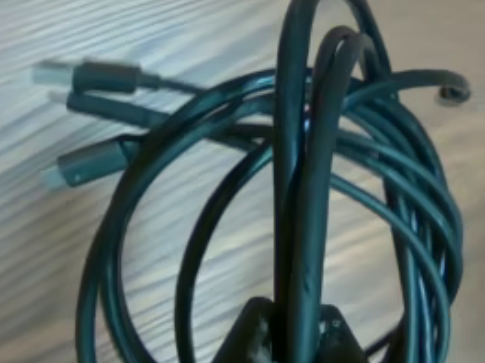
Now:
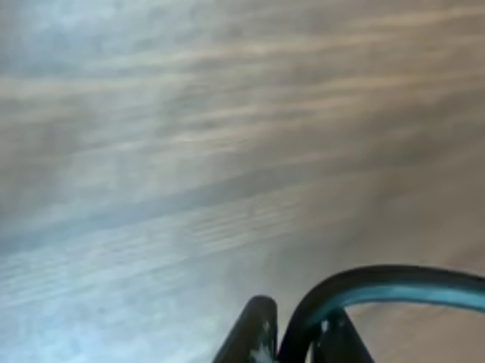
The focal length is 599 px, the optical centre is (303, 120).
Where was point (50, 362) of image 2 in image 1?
out of view
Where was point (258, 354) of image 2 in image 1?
on the gripper
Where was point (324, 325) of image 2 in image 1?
on the gripper
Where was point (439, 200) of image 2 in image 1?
out of view
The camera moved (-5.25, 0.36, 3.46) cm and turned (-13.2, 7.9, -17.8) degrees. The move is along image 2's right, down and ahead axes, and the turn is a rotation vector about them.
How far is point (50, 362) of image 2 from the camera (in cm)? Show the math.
In image 1: out of view, so can't triangulate
Estimated depth ~ 29.0 cm
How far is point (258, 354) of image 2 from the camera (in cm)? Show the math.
In image 1: it moves with the camera, so can't triangulate
Estimated depth ~ 7.3 cm
